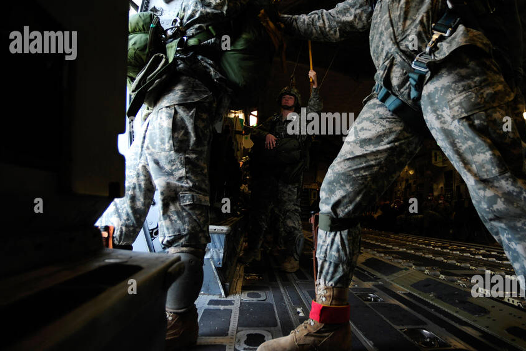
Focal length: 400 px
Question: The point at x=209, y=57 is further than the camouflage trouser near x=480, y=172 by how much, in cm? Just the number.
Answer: 45.2

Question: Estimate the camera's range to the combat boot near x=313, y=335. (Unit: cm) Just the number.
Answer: 118.9

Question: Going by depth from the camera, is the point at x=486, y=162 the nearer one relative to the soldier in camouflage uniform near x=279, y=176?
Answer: Yes

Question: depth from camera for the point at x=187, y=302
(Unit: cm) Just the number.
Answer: 126.0

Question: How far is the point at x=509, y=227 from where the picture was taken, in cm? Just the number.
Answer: 100.2

